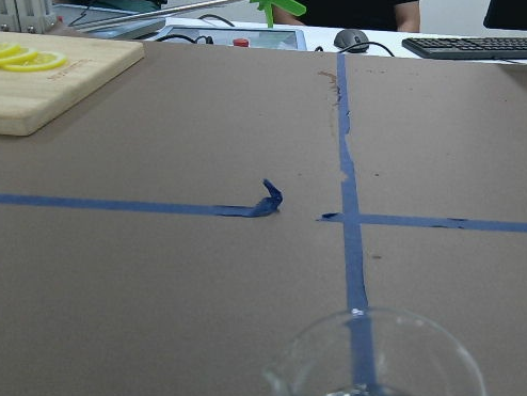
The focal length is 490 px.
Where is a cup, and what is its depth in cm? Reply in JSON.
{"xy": [376, 361], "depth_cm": 20.1}
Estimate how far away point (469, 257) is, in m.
0.273
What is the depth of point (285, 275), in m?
0.249
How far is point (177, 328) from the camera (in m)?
0.213
